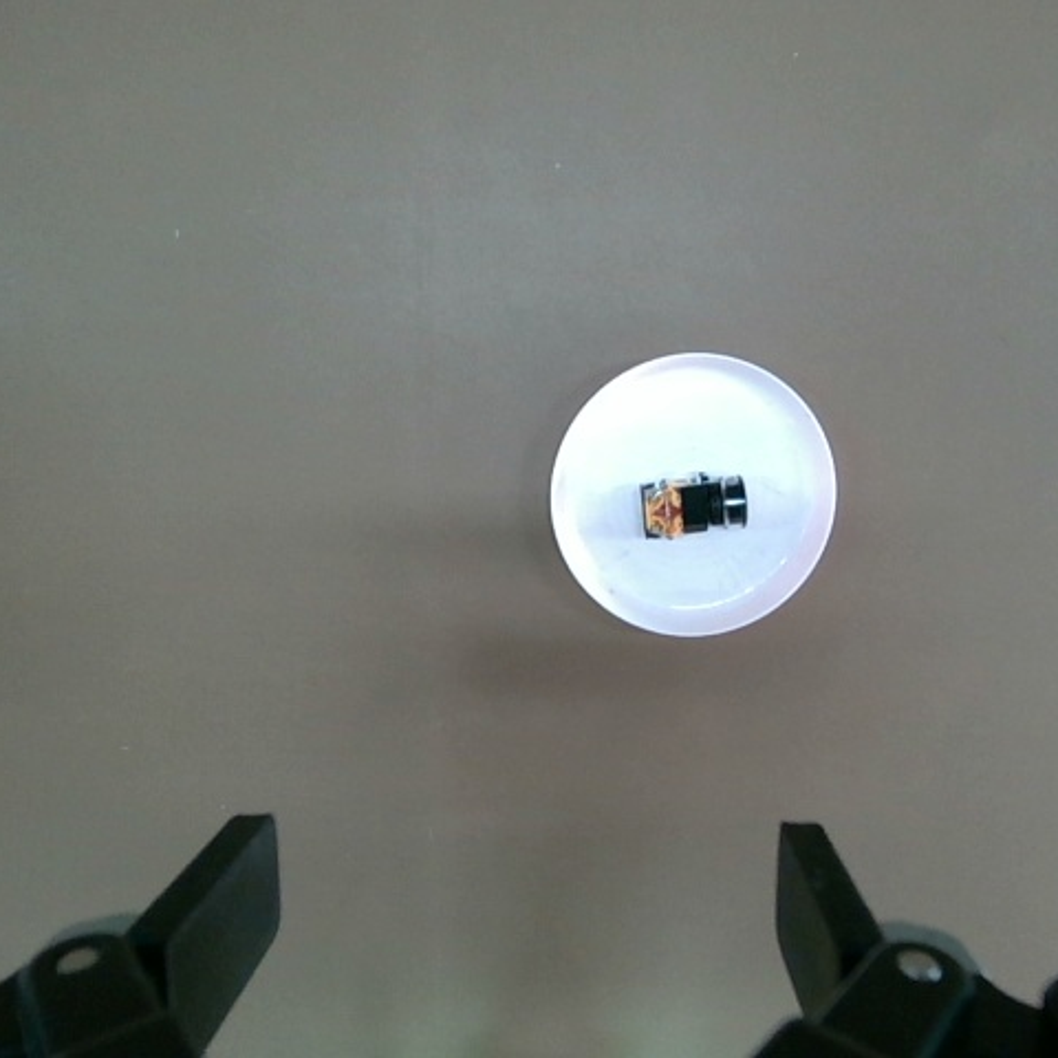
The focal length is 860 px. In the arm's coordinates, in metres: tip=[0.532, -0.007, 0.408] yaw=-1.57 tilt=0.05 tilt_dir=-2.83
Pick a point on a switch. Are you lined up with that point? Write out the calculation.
Switch: pixel (693, 505)
Spot straight below the gripper: (559, 524)
Gap right in the image ≈ 0.085 m
Gap up in the image ≈ 0.013 m
Image right, in the arm's axes = (cos(yaw), sin(yaw)) = (cos(-1.57), sin(-1.57)) = (0.001, -1.000)
Image up, in the arm's axes = (-sin(yaw), cos(yaw)) = (1.000, 0.001)
Move = gap right · image right + gap up · image up = 0.085 · (0.001, -1.000) + 0.013 · (1.000, 0.001) = (0.013, -0.085) m
New position = tip + move = (0.532, -0.007) + (0.013, -0.085) = (0.545, -0.092) m
Distance to move = √(0.013² + (-0.085)²) = 0.086 m
Lined up (within 0.02 m)? 0.086 ≥ 0.02, so no
